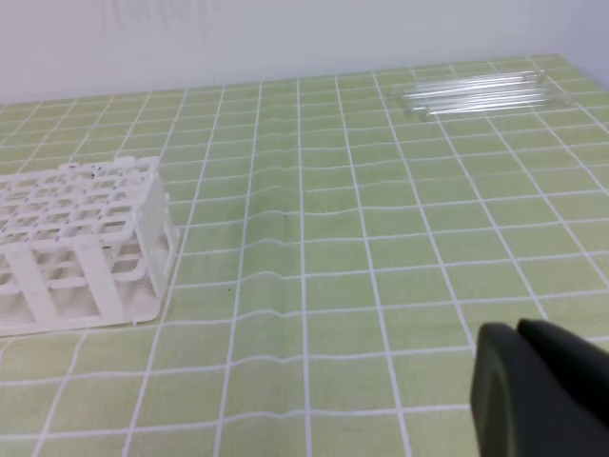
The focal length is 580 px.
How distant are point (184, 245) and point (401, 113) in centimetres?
28.2

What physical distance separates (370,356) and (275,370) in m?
0.05

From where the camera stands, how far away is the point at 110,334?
0.35 m

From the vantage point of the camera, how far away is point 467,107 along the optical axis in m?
0.58

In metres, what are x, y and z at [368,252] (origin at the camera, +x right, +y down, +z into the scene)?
(0.051, 0.005, 0.400)

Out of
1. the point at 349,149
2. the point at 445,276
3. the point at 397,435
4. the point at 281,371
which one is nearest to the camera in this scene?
the point at 397,435

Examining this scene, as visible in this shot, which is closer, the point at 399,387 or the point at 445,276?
the point at 399,387

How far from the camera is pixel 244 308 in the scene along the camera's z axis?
36.3 cm

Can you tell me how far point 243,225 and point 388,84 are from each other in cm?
31.4

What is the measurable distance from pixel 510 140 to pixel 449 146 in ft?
0.17

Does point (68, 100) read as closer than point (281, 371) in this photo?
No

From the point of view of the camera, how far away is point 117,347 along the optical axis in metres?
0.34

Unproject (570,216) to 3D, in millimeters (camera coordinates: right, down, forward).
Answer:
(193, -20, 409)

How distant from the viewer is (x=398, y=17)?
0.68 metres

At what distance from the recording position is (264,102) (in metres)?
0.66

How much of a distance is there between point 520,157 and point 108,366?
1.188 ft

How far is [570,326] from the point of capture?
32.4 cm

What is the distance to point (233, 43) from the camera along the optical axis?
0.70 meters

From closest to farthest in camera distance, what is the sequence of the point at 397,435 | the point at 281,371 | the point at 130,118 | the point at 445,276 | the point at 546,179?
the point at 397,435 < the point at 281,371 < the point at 445,276 < the point at 546,179 < the point at 130,118

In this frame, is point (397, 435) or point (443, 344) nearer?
point (397, 435)

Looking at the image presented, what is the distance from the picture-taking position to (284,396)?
30.2 cm

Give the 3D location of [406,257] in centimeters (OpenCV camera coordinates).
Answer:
(7.6, 0.8, 39.1)

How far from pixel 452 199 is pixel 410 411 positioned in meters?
0.21
